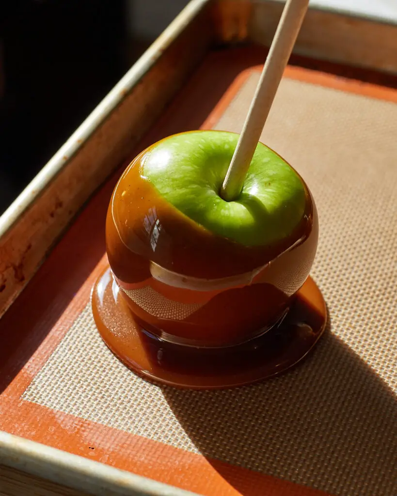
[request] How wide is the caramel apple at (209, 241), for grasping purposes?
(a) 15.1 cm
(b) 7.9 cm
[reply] b
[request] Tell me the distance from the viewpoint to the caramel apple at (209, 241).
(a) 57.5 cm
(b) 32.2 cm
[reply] b
